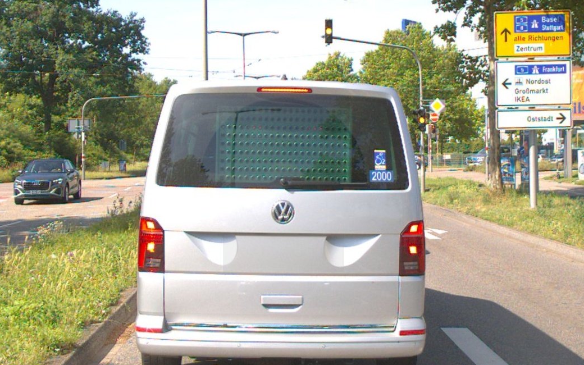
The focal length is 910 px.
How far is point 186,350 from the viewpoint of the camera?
210 inches

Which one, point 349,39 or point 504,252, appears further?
point 349,39

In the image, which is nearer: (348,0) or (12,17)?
(348,0)

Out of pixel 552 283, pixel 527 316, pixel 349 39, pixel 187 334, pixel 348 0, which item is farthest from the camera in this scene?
pixel 349 39

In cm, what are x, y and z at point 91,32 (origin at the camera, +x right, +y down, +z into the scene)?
(-1683, -1200, 7593)

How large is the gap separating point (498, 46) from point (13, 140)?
48.4 m

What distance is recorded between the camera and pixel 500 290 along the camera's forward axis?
1044 cm

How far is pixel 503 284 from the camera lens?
1088 centimetres

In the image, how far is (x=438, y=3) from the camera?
27718 mm

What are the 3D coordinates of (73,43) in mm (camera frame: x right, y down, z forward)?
(-18204, -11058, 75590)

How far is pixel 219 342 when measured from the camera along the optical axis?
5.30 m

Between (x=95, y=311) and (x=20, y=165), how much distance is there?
52.7 meters

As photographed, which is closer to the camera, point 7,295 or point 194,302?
point 194,302

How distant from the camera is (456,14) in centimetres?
2734

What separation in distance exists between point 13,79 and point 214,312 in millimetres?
77368

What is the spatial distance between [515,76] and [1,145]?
4202cm

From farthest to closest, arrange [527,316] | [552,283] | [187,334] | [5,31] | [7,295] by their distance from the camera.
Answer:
[5,31] → [552,283] → [527,316] → [7,295] → [187,334]

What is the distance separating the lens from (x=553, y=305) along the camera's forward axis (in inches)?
373

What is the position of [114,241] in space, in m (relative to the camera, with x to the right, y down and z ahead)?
(-2.49, 0.78, 12.78)

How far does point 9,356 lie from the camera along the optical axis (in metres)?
5.51

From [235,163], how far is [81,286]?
147 inches

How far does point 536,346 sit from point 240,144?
3401 millimetres

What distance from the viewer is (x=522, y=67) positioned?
23309 mm
